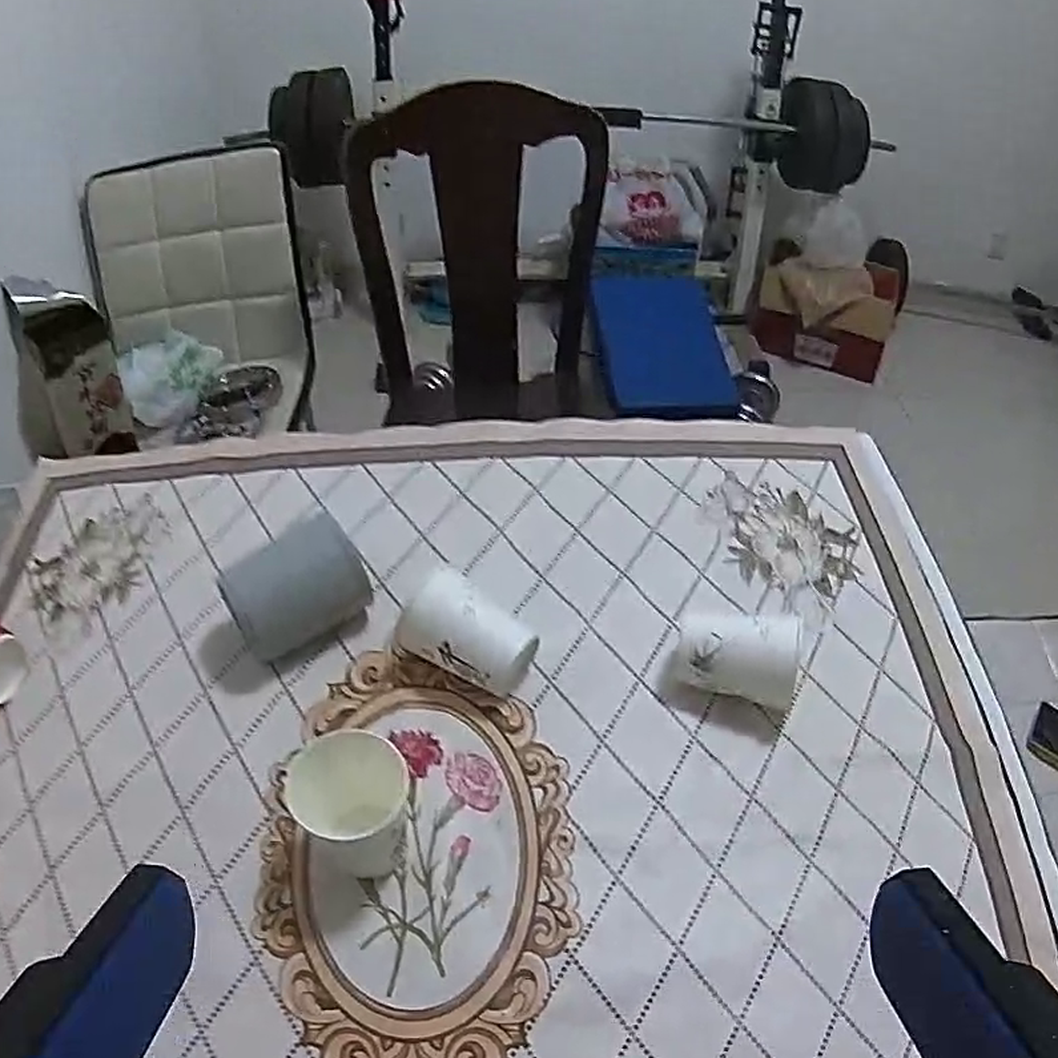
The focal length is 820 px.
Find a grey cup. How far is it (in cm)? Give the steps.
Position in the image: (296, 584)
Endpoints: (237, 626), (354, 550)
Apparent size = sqrt((354 - 237)**2 + (626 - 550)**2) = 140 px
Actual size ~ 10.5 cm
Distance from the camera = focal length * actual size / apparent size = 820 * 10.5 / 140 = 61.5 cm
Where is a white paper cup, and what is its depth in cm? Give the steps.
Position in the image: (348, 783)
Endpoints: (284, 796), (405, 808)
Apparent size = sqrt((405 - 284)**2 + (808 - 796)**2) = 122 px
Actual size ~ 7.4 cm
Distance from the camera = focal length * actual size / apparent size = 820 * 7.4 / 122 = 49.7 cm
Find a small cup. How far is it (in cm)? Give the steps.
Position in the image: (747, 656)
Endpoints: (677, 639), (801, 667)
Apparent size = sqrt((801 - 677)**2 + (667 - 639)**2) = 127 px
Actual size ~ 9.1 cm
Distance from the camera = focal length * actual size / apparent size = 820 * 9.1 / 127 = 58.8 cm
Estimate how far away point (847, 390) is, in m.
2.141
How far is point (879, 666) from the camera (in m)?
0.633
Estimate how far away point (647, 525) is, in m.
0.728
